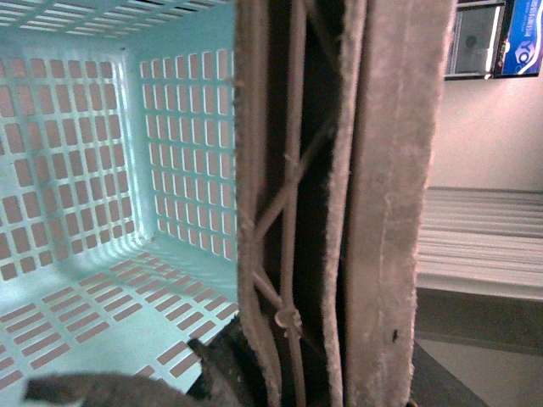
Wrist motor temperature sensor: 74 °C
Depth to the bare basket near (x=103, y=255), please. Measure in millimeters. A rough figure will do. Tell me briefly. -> It's about 340 mm away.
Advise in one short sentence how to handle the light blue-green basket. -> Grip it gently by its rim and avoid squeezing the perforated sides, which could flex.
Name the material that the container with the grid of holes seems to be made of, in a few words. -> Molded plastic
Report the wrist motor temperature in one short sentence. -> The wrist motor temperature is 74 °C.
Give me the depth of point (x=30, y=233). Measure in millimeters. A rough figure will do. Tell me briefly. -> Around 286 mm.
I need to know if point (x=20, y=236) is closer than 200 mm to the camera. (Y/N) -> N
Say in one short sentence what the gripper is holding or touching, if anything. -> I can't tell for certain, because a worn brownish structure close to the camera fills the middle of the view and no clearly held object can be made out.
